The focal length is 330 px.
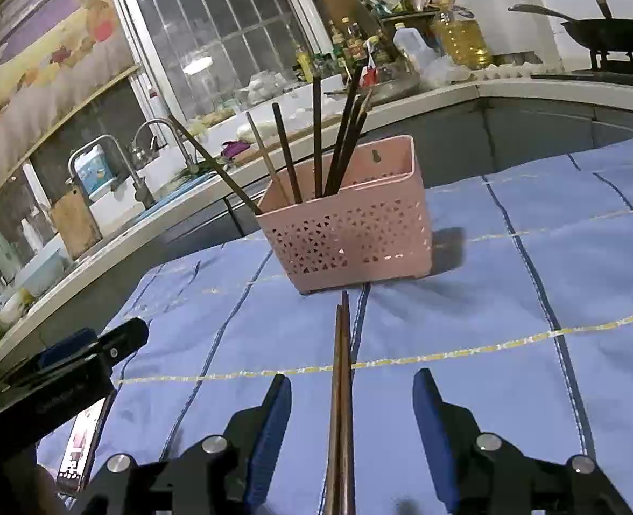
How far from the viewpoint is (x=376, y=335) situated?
0.271 m

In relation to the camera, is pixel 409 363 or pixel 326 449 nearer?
pixel 326 449

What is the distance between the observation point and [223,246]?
2.063 ft

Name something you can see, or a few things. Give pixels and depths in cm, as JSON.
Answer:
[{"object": "light blue cloth", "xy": [617, 277], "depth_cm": 19.5}, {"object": "pale pink plastic basket", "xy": [347, 233], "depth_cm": 30.6}]

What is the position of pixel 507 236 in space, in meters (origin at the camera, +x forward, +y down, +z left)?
(0.308, -0.027, -0.200)

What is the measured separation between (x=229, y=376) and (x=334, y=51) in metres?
1.322

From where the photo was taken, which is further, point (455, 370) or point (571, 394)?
point (455, 370)

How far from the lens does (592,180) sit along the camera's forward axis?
32.3cm

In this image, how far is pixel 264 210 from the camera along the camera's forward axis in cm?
34.8

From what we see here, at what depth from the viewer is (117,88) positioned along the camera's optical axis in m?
1.090

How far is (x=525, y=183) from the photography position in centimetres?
39.1

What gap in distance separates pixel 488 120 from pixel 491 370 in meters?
0.864

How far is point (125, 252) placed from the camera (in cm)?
74.4

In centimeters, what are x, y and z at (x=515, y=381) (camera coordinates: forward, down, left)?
(17.9, 7.9, -13.1)

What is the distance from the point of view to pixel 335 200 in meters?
0.291

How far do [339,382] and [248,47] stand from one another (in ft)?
5.039

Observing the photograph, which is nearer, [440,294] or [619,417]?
[619,417]

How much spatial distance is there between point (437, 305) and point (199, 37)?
1565 mm
